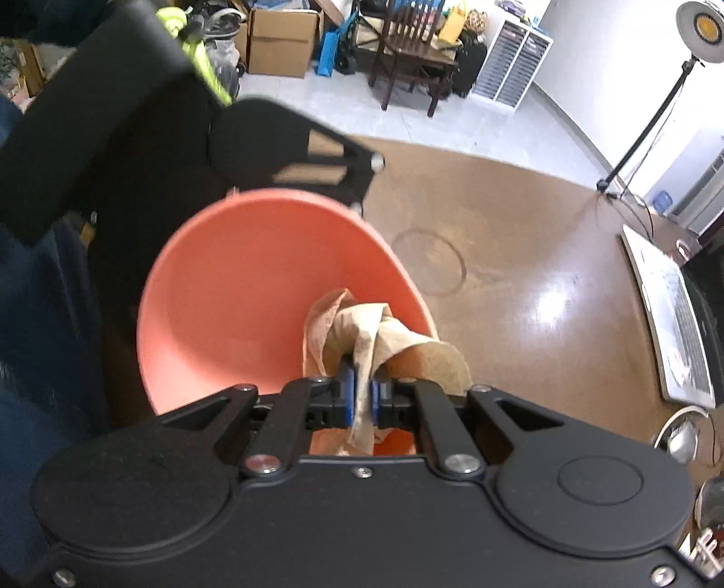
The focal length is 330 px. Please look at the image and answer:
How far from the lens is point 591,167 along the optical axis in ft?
8.090

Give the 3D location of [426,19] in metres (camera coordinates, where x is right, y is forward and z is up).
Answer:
(0.472, 1.832, 1.931)

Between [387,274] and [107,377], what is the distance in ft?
0.688

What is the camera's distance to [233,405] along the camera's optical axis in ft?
0.260

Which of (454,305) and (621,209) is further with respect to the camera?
(621,209)

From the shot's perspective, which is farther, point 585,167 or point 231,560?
point 585,167

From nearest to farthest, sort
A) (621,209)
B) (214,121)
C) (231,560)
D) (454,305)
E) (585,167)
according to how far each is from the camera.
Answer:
(231,560), (214,121), (454,305), (621,209), (585,167)

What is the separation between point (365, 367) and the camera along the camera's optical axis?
119 mm

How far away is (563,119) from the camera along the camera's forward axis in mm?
2958

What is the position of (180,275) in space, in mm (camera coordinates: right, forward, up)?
(-92, 155, 6)

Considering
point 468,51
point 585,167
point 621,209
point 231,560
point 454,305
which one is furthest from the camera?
point 585,167

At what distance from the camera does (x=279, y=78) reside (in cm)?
205.4

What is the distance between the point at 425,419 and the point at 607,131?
149.17 inches

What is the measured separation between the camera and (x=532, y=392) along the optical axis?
0.839ft

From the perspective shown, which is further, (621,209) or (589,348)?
(621,209)

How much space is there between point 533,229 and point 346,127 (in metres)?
1.709

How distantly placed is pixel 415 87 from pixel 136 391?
279.0cm

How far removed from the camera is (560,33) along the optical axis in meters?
2.514

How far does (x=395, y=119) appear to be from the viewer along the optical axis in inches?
78.96

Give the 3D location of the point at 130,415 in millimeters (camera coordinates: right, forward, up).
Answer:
(-157, 179, -88)

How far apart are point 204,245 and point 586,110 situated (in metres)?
3.970

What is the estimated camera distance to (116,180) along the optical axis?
12.2 centimetres

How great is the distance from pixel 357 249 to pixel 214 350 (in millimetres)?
99
